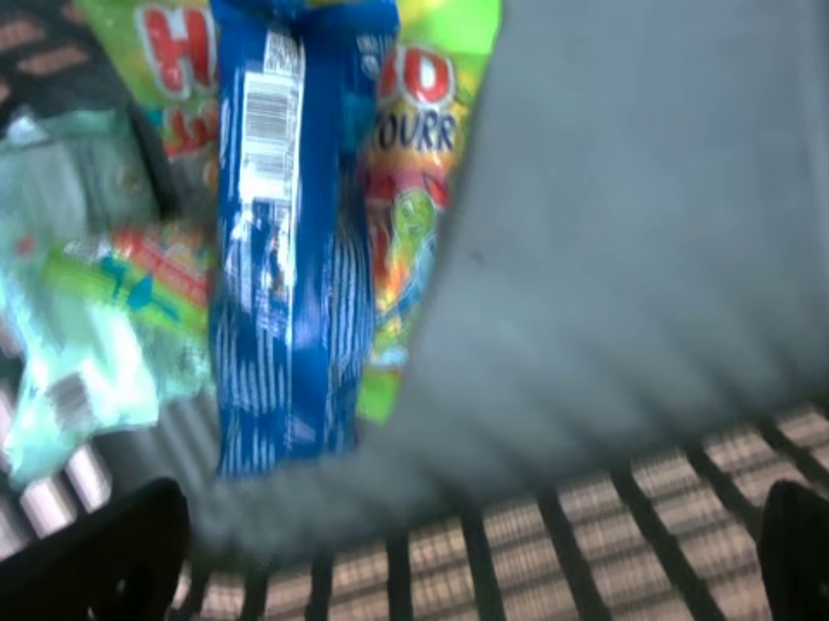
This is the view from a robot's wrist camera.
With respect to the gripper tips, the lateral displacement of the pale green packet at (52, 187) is 142 millimetres left.
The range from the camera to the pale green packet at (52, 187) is 192 millimetres.
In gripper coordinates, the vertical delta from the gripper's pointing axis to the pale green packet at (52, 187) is 27 millimetres up.
